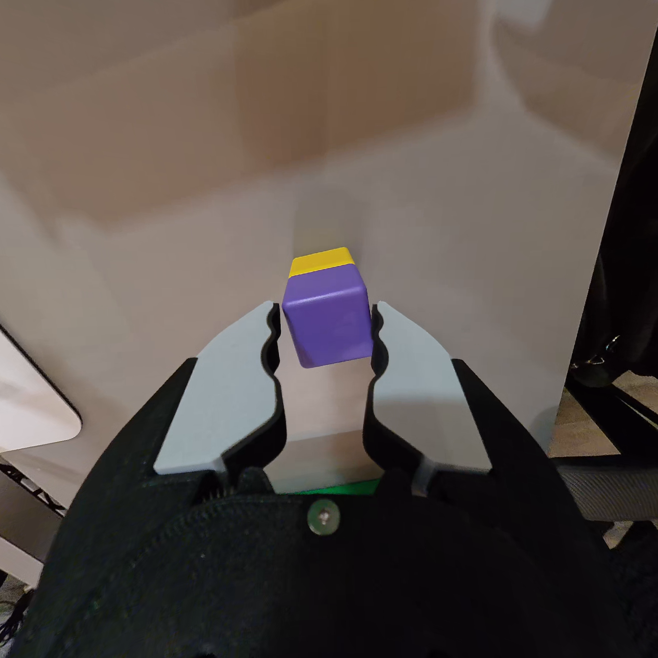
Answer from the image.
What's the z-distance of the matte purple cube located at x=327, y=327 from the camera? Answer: 0.135 m
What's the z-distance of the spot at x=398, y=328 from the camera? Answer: 0.108 m
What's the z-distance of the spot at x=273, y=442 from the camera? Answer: 0.073 m
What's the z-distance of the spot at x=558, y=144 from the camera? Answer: 0.176 m
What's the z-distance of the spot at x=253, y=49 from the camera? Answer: 0.148 m
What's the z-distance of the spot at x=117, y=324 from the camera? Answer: 0.222 m
